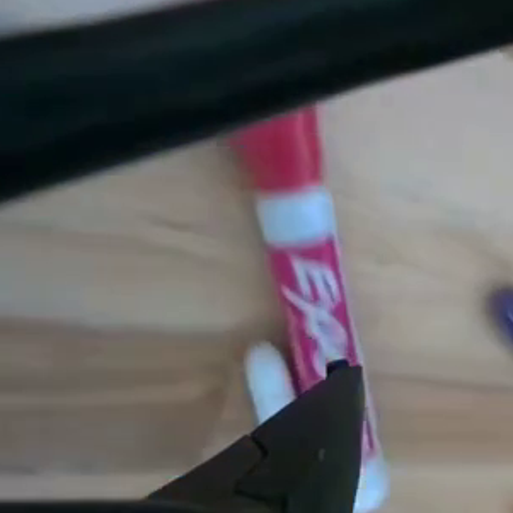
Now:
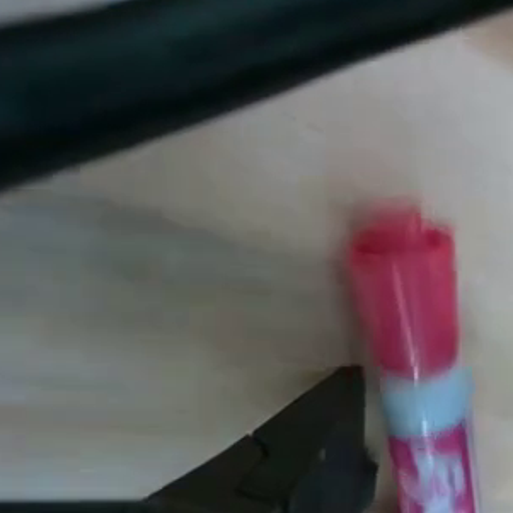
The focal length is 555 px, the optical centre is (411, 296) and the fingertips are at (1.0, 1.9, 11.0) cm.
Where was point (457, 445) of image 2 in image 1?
[329, 260]
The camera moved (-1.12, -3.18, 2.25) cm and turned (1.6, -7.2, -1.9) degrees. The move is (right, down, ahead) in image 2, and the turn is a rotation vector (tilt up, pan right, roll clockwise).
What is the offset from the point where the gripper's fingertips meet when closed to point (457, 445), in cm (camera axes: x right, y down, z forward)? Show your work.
Same point in image 1: (329, 260)
Lens distortion: small
Without the rotation = (329, 260) rotated by (-1.6, 7.2, 1.9) degrees = (400, 274)
Parallax in y = 274 - 445 = -171 px
Pixels from centre = 274 - 296 = -22 px
Depth = (focal length * move down - pixels from centre * move ahead) / parallax = (555 * (-3.18) - (-22) * 2.25) / (-171) = (-1764.9 - (-49.5)) / (-171) = -1715.4 / (-171) = 10.0 cm
Right of the camera = (x - centre x) * depth / focal length = (457 - 411) * 10.0 / 555 = 0.8 cm
Down from the camera = (y - centre y) * depth / focal length = (445 - 296) * 10.0 / 555 = 2.7 cm
From the fingertips = (right, down, depth) - fingertips = (0.8, 2.7, 10.0) - (1.0, 1.9, 11.0) = (-0.2, 0.8, -1.0) cm
Would closing now pinch that exact spot? yes
